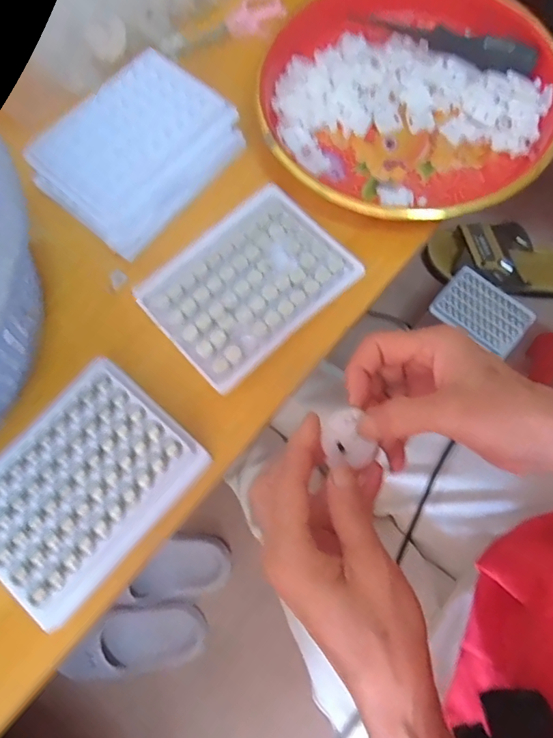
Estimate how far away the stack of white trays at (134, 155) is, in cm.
35.8
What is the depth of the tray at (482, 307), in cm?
74.9
